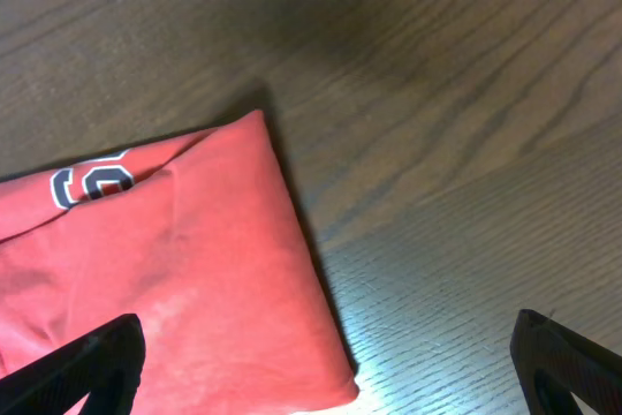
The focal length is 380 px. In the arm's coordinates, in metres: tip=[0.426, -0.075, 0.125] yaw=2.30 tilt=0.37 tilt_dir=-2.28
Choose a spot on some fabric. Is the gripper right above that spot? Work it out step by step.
Fabric: pixel (150, 232)
Going straight down, the gripper lands at: (336, 248)
Error right in the image: about -0.103 m
Error up in the image: about 0.012 m
Image right, in the arm's axes = (cos(yaw), sin(yaw)) = (cos(2.30), sin(2.30)) = (-0.666, 0.746)
Image up, in the arm's axes = (-sin(yaw), cos(yaw)) = (-0.746, -0.666)
Move = error right * image right + error up * image up = -0.103 * (-0.666, 0.746) + 0.012 * (-0.746, -0.666) = (0.060, -0.085) m
Goal = tip + move = (0.426, -0.075) + (0.060, -0.085) = (0.486, -0.160) m
Distance to move = sqrt(0.060^2 + (-0.085)^2) = 0.104 m
Lined up (within 0.02 m)? 0.104 >= 0.02, so no
